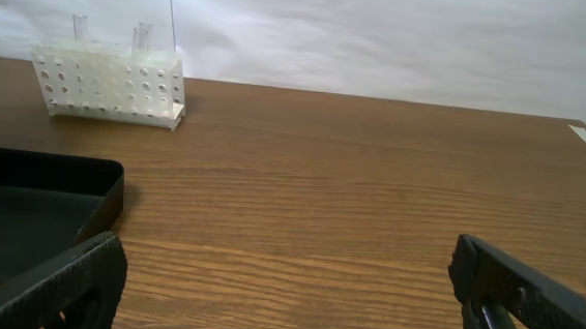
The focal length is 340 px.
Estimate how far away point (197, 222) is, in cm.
33.5
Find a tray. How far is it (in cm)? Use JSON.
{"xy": [41, 199], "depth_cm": 33.7}
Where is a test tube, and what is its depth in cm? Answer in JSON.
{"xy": [80, 26], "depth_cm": 57.6}
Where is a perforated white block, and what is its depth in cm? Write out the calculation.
Position in the image: (106, 84)
Edges: (38, 75), (184, 91)
Size in pixels = sqrt((184 - 38)**2 + (91 - 75)**2) = 147 px
True size ~ 18.9 cm
Distance = focal length * true size / size in pixels = 340 * 18.9 / 147 = 43.7 cm
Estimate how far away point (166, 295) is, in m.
0.27
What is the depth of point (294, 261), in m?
0.31
